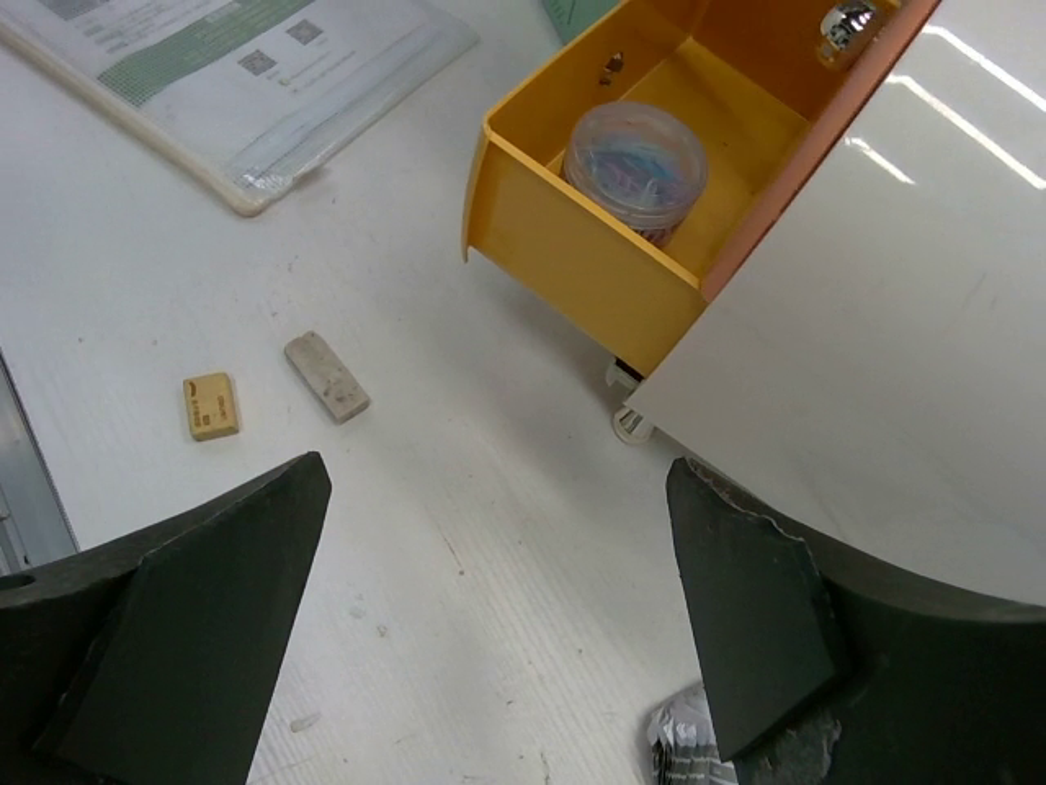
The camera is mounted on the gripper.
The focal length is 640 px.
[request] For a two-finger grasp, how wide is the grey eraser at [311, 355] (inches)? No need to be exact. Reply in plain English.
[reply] To fit around the grey eraser at [311, 355], the fingers should spread 1 in.
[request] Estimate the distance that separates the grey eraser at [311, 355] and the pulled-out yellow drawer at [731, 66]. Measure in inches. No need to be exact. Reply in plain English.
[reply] In the real scene, the grey eraser at [311, 355] and the pulled-out yellow drawer at [731, 66] are separated by 12 in, point to point.
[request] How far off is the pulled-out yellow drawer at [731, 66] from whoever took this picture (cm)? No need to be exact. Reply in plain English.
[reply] The estimated depth of the pulled-out yellow drawer at [731, 66] from the camera is 37 cm.
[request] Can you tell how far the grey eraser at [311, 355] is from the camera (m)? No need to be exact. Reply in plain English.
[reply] Measured from the camera, the grey eraser at [311, 355] is 0.36 m away.
